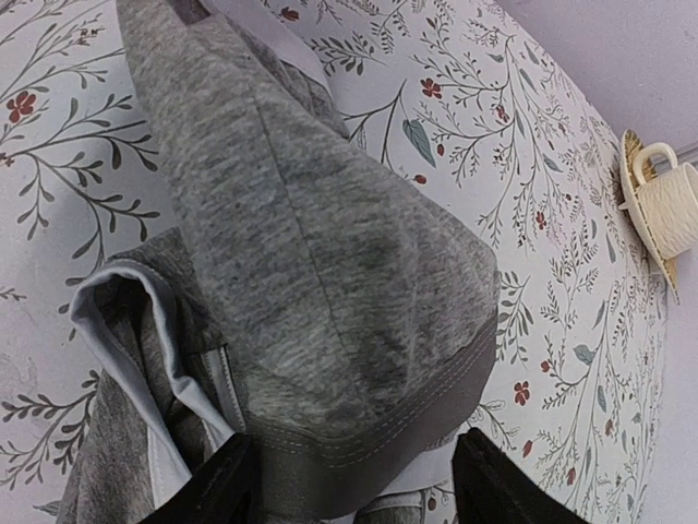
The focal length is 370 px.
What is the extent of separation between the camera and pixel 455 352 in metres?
0.110

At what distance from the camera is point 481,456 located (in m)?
0.073

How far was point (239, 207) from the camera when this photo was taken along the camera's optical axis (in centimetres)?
7.7

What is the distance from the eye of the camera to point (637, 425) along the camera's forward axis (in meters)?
0.288

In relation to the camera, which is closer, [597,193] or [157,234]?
[157,234]

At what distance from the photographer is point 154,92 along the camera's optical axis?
7.1 centimetres

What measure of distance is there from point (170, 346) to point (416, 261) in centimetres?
7.4

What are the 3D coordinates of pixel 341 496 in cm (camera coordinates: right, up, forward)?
(-0.2, -6.3, 8.6)

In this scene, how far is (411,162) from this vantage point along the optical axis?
0.203 metres

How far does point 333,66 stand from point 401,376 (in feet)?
0.577

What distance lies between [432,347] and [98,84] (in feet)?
0.579

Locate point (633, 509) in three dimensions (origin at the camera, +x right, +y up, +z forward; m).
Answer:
(0.318, -0.281, 0.267)

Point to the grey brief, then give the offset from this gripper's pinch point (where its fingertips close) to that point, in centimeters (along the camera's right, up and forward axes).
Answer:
(327, 284), offset (-0.7, 4.7, -0.9)

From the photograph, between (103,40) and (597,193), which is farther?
(597,193)

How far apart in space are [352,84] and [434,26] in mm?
124

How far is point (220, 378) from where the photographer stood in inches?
4.76

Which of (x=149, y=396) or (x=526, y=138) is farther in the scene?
(x=526, y=138)

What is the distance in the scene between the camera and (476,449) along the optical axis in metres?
0.076
